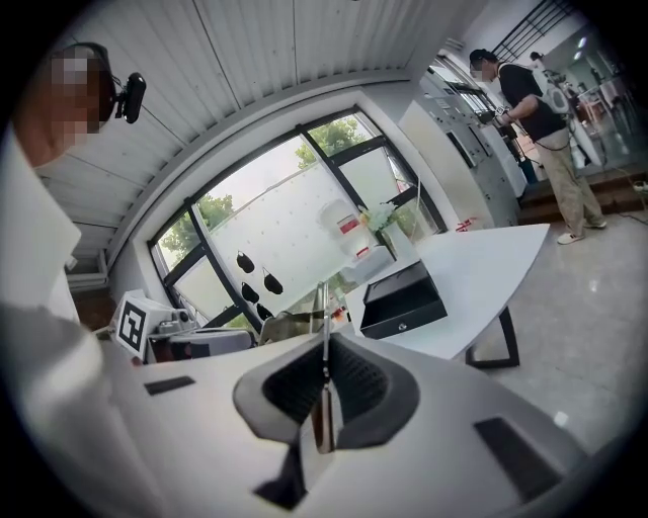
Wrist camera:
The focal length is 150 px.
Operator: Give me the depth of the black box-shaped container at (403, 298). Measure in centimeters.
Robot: 45.1 centimeters
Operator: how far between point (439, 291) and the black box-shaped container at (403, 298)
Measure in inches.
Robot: 4.8 inches
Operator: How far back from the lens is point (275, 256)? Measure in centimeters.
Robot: 165.0 centimeters
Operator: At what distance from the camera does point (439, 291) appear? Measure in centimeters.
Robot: 41.5 centimeters
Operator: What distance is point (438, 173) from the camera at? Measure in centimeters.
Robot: 137.8 centimeters
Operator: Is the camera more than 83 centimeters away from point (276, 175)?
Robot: yes
